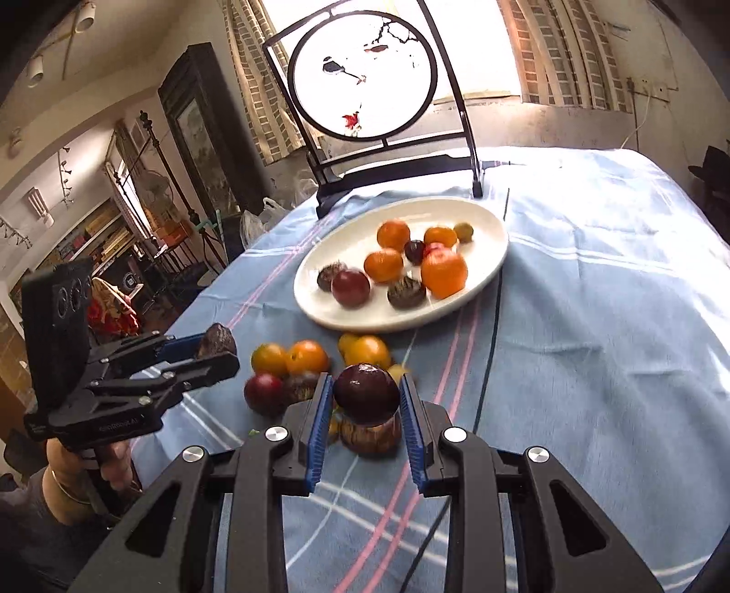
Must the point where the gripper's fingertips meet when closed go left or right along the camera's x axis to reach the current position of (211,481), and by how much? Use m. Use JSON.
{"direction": "left", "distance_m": 0.046}

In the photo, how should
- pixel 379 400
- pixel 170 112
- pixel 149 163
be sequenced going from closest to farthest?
pixel 379 400 < pixel 170 112 < pixel 149 163

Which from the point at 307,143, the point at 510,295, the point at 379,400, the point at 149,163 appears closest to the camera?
the point at 379,400

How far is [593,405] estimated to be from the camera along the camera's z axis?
0.134 metres

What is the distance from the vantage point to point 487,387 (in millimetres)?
186

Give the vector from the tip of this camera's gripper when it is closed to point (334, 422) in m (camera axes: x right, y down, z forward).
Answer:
(-0.024, 0.043, 0.059)

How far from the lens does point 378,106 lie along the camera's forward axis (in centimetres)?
44.3

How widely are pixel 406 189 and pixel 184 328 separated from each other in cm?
51.4

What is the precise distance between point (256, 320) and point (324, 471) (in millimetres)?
244

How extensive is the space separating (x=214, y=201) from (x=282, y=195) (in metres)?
0.558

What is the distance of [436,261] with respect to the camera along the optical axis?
249mm

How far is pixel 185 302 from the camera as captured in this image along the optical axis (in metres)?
2.596

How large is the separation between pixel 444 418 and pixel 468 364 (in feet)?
0.433

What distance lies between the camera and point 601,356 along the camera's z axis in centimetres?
14.4

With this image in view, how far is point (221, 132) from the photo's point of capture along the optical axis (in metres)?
1.234

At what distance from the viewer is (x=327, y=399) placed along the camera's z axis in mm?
106

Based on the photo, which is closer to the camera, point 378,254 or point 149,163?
point 378,254

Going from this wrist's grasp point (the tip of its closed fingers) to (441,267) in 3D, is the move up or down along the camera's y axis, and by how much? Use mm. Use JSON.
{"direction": "up", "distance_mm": 75}

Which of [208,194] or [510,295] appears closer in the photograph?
[510,295]

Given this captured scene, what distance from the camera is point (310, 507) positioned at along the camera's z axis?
157 millimetres

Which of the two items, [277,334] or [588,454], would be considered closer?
[588,454]

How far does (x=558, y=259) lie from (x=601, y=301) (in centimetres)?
7.7

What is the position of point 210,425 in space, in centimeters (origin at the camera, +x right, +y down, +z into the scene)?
(-16.4, 12.0, 24.5)

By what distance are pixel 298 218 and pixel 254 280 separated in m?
0.228

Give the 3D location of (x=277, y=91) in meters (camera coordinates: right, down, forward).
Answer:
(-0.428, -1.054, 0.991)

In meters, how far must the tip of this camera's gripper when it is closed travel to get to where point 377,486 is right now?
0.084

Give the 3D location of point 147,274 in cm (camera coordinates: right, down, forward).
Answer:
(-311.6, -52.0, 307.9)
